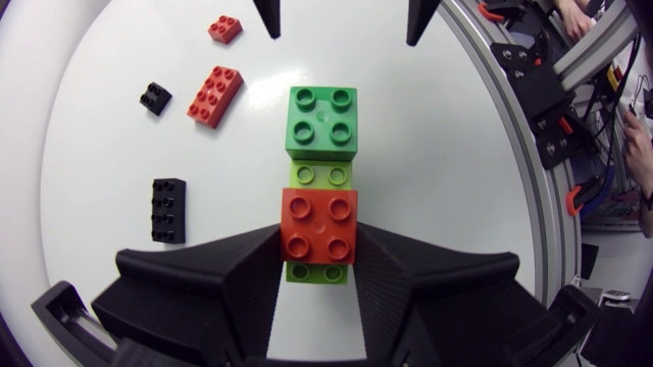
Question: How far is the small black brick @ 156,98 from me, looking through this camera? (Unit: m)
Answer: 0.216

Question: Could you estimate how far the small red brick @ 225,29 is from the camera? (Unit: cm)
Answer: 23.3

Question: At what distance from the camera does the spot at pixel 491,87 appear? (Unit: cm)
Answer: 20.9

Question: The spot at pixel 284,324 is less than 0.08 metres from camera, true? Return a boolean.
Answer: false

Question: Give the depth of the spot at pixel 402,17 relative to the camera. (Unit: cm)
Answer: 24.7

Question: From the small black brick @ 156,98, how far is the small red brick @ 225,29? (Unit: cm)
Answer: 11.8

